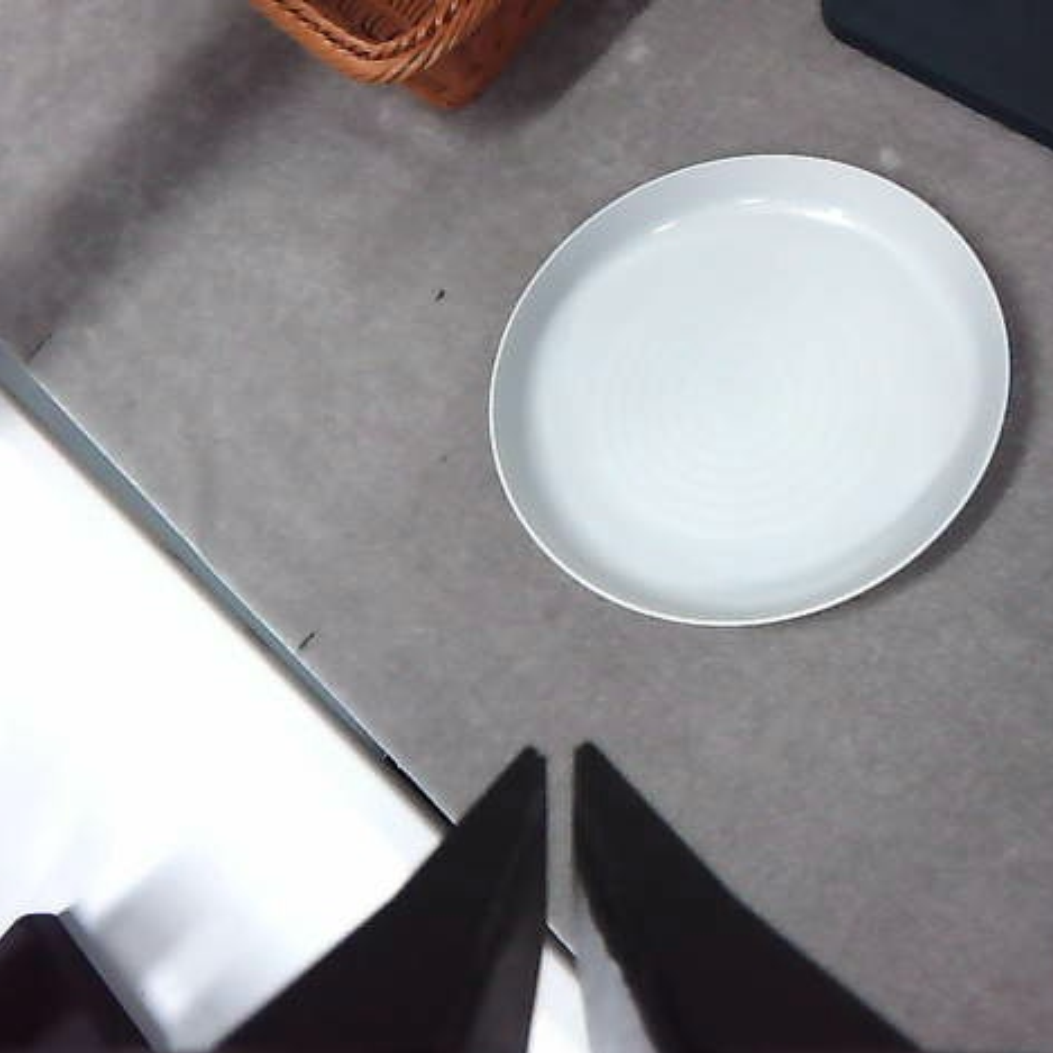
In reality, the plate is 7 inches wide.
